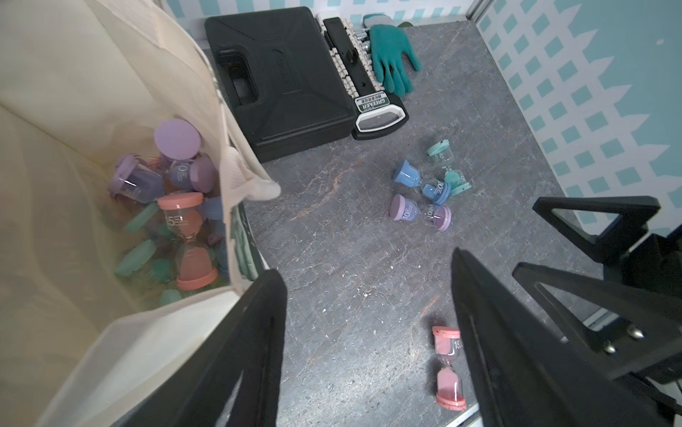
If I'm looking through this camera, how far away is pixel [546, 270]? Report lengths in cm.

19.1 centimeters

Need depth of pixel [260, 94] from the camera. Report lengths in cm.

36.5 centimeters

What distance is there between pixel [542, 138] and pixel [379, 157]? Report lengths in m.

0.454 meters

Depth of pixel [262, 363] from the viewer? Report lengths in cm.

7.9 centimeters

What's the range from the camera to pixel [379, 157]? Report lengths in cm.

48.1 centimeters

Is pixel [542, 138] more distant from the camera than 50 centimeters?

yes

